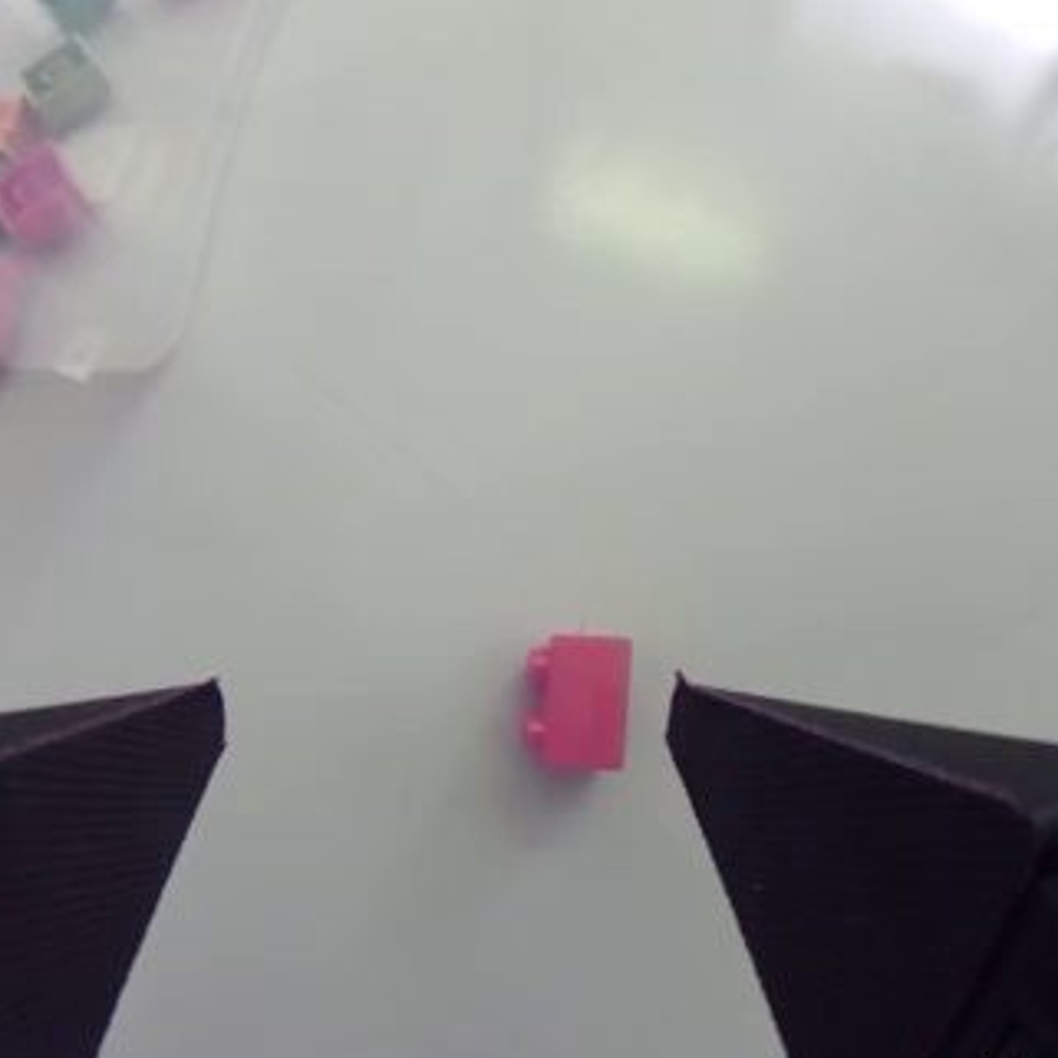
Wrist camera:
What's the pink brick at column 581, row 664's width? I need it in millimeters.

Somewhere near 20 mm.

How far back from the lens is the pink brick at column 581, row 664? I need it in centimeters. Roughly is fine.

Close to 17 cm.

